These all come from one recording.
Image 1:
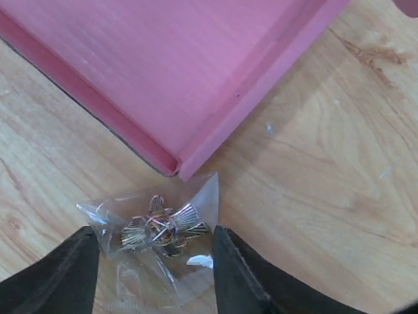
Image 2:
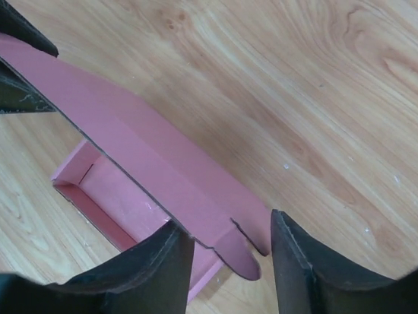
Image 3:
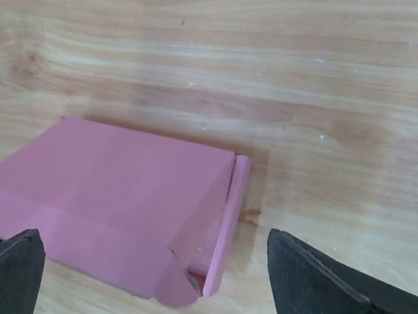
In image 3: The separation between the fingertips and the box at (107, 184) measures 6.4 cm.
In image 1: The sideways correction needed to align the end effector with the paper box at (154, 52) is 0.6 cm to the right.
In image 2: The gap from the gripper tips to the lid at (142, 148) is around 4.7 cm.
